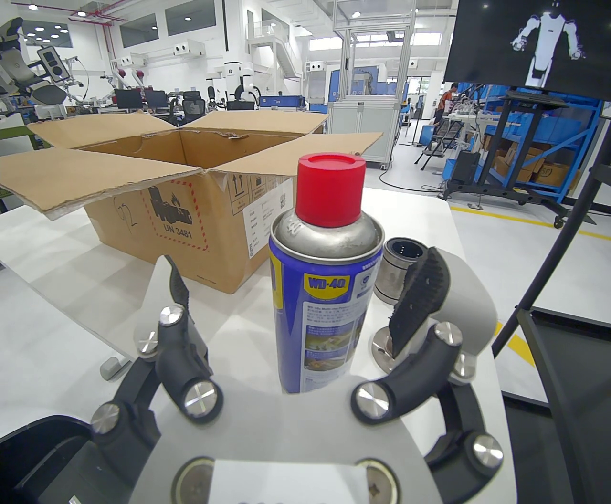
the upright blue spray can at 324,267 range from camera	0.107 metres
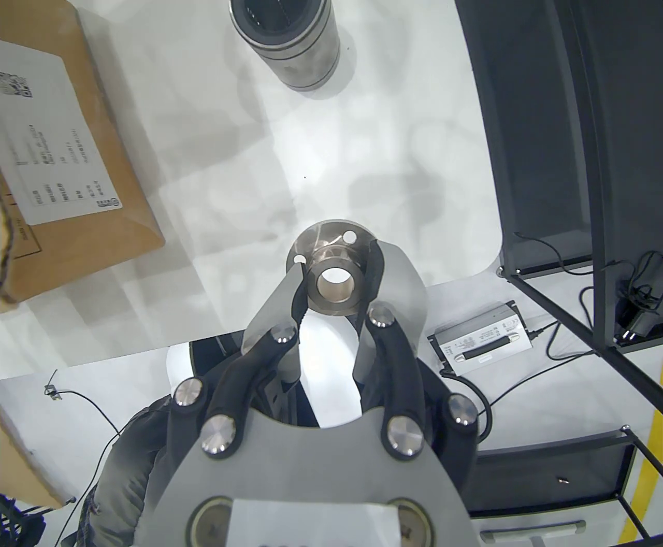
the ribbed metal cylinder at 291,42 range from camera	0.118 metres
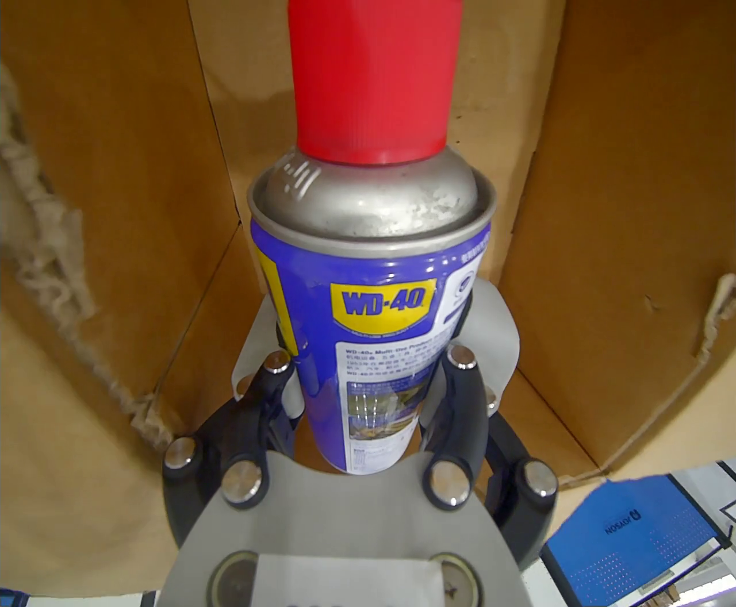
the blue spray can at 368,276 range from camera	0.058 metres
